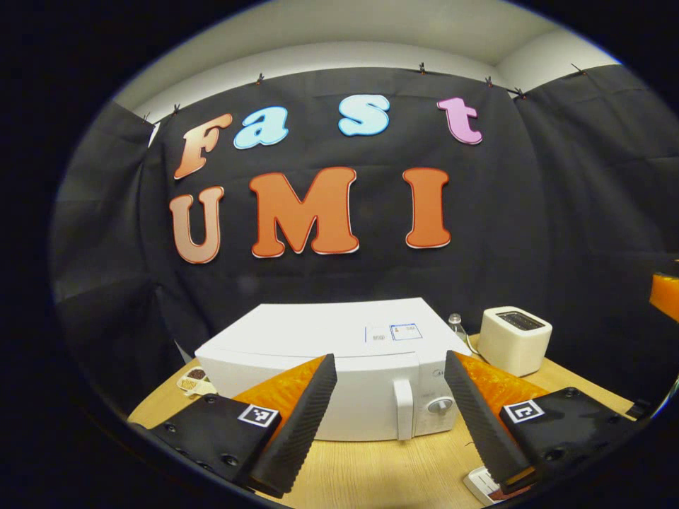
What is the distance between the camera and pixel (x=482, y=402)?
6.5 centimeters
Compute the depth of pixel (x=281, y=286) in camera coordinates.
75.4 centimeters
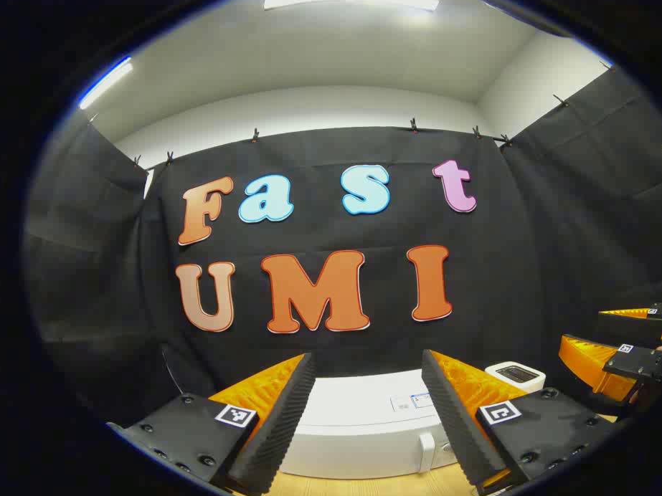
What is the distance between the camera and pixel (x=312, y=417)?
42.0 centimeters
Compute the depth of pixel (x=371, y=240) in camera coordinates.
76.9 centimeters
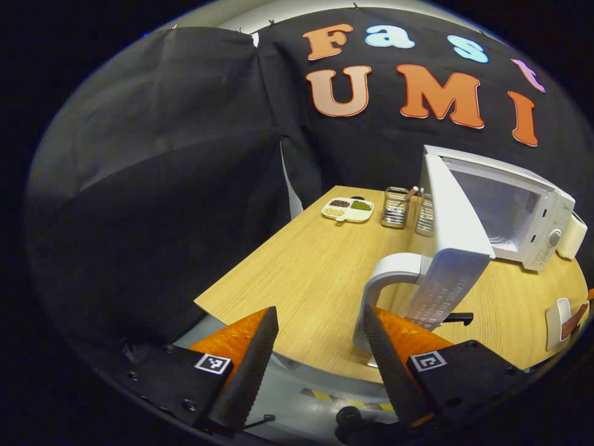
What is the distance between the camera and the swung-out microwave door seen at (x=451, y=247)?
7.2 centimeters
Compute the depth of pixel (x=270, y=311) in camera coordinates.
13.2 centimeters
